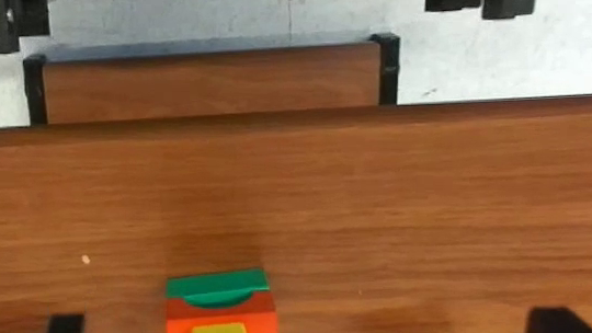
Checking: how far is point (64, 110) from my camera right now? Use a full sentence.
Along the camera's viewing axis, point (64, 110) is 107 cm out.
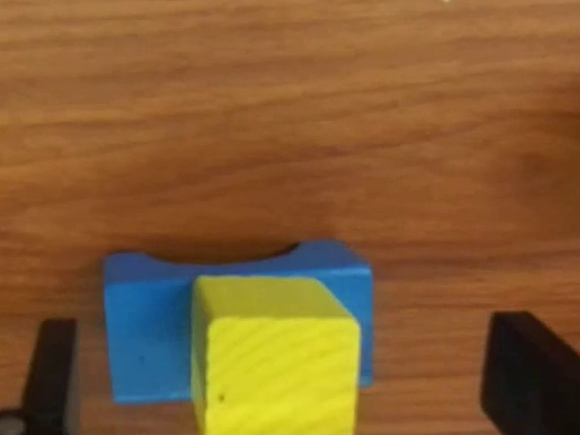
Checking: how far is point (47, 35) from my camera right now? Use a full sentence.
Along the camera's viewing axis, point (47, 35) is 19 cm out.
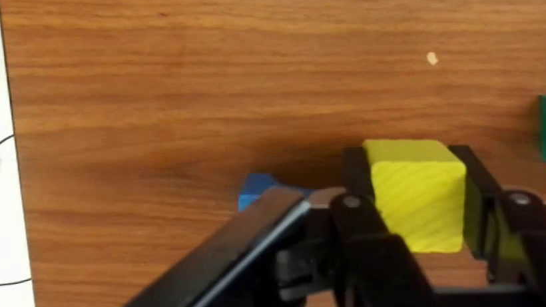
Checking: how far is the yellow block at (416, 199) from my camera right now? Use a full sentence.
Along the camera's viewing axis, the yellow block at (416, 199) is 15 cm out.
